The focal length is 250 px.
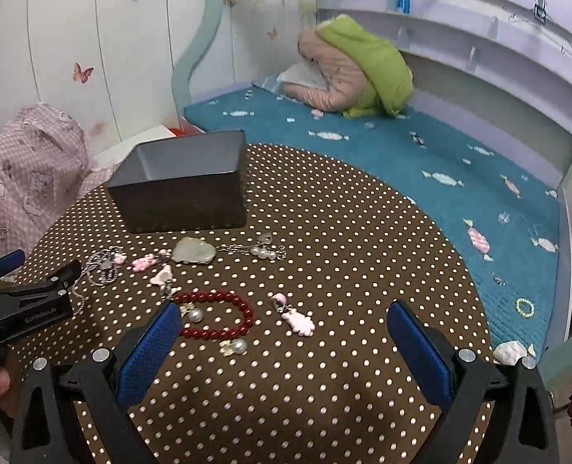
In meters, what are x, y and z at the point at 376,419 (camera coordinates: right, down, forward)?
(0.063, 0.130, 0.132)

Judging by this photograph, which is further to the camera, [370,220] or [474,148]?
[474,148]

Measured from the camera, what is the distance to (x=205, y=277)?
0.220m

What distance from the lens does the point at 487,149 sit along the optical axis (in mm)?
1028

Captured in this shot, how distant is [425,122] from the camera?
1.208 metres

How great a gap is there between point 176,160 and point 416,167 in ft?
2.827

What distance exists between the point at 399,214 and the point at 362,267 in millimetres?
94

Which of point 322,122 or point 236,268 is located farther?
point 322,122

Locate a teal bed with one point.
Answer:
(428, 176)

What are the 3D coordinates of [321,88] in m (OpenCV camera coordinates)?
(0.188, -0.760, 1.187)

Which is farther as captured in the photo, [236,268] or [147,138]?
[147,138]

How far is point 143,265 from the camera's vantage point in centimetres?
22.3

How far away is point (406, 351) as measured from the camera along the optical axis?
0.277ft

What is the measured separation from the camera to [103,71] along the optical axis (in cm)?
88.2

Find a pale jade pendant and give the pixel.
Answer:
(193, 250)

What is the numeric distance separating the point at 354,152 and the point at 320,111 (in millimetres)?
451

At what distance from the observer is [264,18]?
1236mm

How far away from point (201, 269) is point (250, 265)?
47 mm

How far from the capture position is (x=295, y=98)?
132.8 centimetres

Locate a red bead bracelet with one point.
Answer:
(218, 312)
